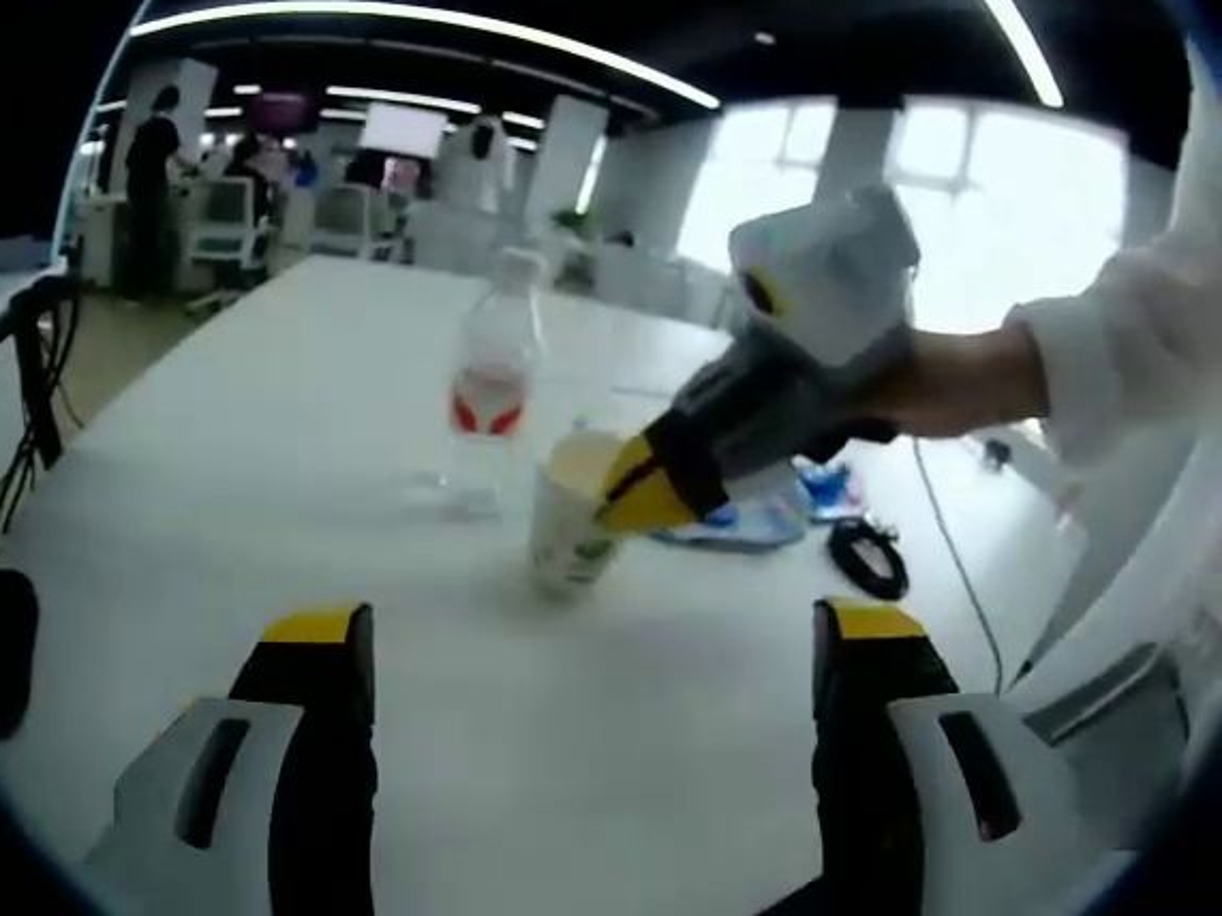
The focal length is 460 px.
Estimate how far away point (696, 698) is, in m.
0.210
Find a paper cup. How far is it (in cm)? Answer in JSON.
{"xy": [572, 551], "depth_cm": 23.6}
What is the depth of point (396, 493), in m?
0.299
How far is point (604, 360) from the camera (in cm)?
72.4
